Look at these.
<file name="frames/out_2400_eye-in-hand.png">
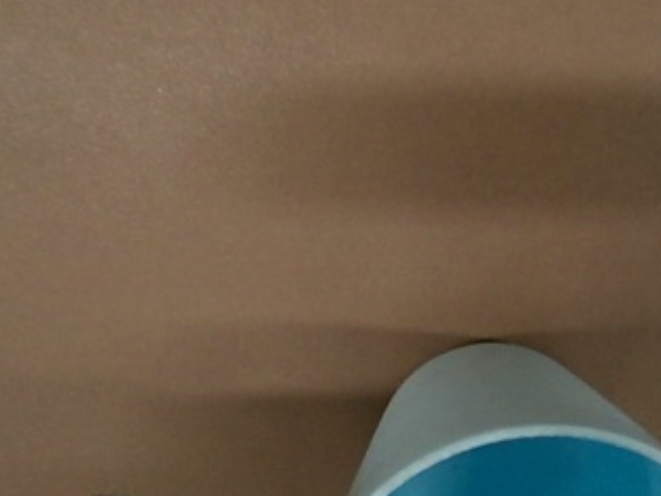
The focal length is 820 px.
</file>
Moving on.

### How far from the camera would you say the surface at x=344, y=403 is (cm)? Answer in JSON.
{"estimate_cm": 21.3}

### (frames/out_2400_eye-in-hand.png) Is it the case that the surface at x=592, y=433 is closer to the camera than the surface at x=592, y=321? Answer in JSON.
{"estimate": true}

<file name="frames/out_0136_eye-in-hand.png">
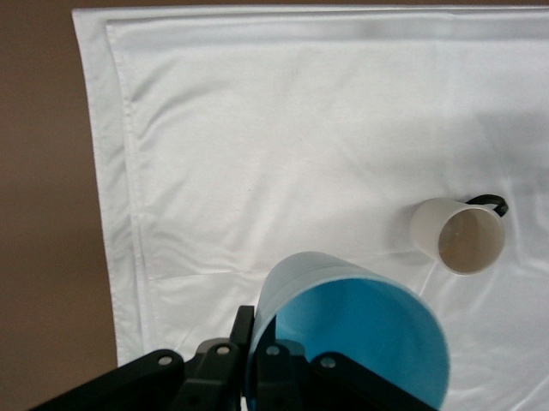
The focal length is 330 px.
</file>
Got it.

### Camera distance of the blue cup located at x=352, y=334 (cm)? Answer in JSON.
{"estimate_cm": 19.1}

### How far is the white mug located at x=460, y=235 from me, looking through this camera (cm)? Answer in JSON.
{"estimate_cm": 49.4}

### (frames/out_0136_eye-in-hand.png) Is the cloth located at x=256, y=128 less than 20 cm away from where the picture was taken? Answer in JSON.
{"estimate": false}

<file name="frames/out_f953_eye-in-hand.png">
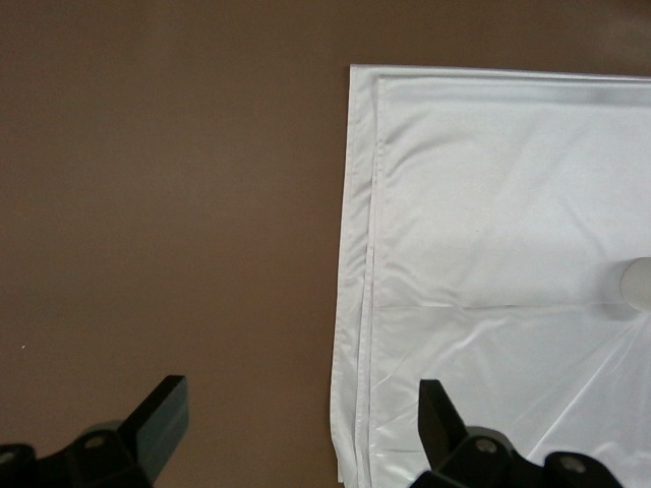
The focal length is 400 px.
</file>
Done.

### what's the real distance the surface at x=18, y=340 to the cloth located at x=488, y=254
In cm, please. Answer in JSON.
{"estimate_cm": 77.4}

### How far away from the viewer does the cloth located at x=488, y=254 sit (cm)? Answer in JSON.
{"estimate_cm": 62.1}

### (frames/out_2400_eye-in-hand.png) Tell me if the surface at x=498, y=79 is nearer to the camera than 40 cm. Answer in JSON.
{"estimate": true}

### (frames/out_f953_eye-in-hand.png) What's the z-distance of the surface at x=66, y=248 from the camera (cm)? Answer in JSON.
{"estimate_cm": 62.5}

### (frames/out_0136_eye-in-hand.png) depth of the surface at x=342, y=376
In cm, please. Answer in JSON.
{"estimate_cm": 10.3}

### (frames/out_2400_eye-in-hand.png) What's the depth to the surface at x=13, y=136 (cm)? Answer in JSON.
{"estimate_cm": 20.9}

